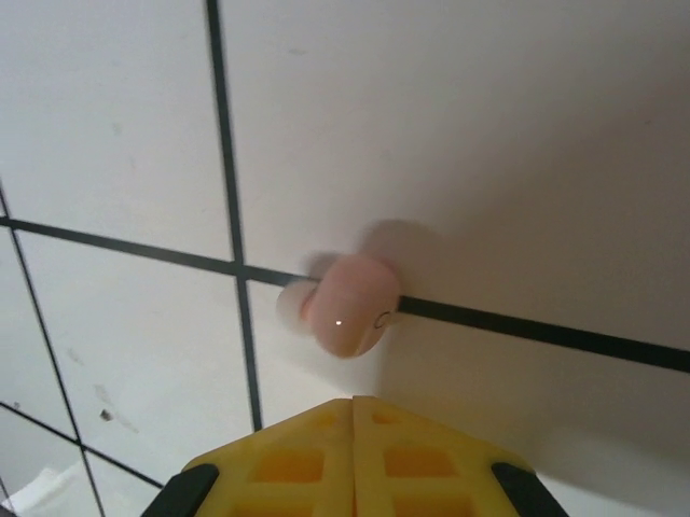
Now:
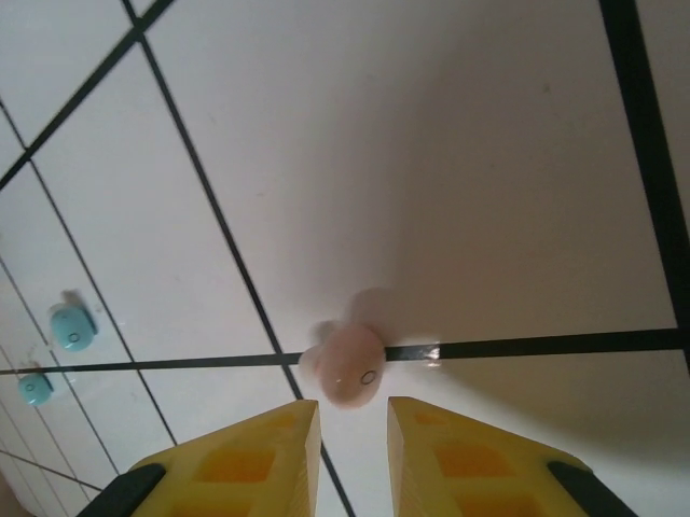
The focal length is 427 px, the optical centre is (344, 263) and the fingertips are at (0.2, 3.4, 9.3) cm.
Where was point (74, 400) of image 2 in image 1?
out of view
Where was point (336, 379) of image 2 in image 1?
[336, 321]
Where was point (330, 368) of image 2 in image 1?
[328, 305]
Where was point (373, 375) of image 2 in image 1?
[386, 318]
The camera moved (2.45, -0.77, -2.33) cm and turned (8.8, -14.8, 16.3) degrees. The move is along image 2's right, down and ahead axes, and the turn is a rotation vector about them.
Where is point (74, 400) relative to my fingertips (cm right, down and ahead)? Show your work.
Same point in image 1: out of view, so can't triangulate
Depth by eye ≈ 26.1 cm
Right of the camera ≈ -16.7 cm
Down from the camera ≈ 8.5 cm
Offset = (right, down, depth) − fingertips = (-16.7, 8.5, 26.1) − (0.2, 3.4, 9.3) = (-16.9, 5.1, 16.8) cm
Would the fingertips close on that exact spot? no
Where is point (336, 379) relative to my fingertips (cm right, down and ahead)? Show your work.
Same point in image 1: (336, 321)
Lens distortion: small
Without the rotation = (336, 321) rotated by (-8.8, 14.8, -16.3) degrees = (477, 376)
Disparity in x = 477 − 336 = 141 px
Pixels from centre = 477 − 344 = 133 px
Depth = (focal length × move right − pixels from centre × move ahead) ÷ disparity = (427 × 2.45 − 133 × (-2.33)) ÷ 141 = (1046.15 − (-309.89)) ÷ 141 = 1356.04 ÷ 141 = 9.6 cm
Right of the camera = (x − centre x) × depth ÷ focal length = (336 − 344) × 9.6 ÷ 427 = -0.2 cm
Down from the camera = (y − centre y) × depth ÷ focal length = (379 − 263) × 9.6 ÷ 427 = 2.6 cm
Offset = (right, down, depth) − fingertips = (-0.2, 2.6, 9.6) − (0.2, 3.4, 9.3) = (-0.4, -0.8, 0.3) cm
Would the fingertips close on that exact spot? maybe
